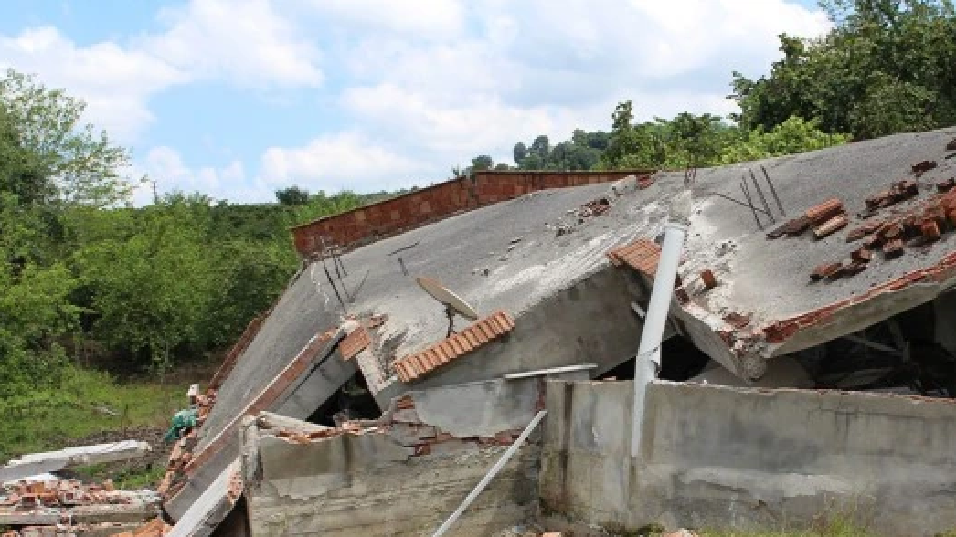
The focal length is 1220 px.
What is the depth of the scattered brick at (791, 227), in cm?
1114.8
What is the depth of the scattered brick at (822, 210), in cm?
1097.7
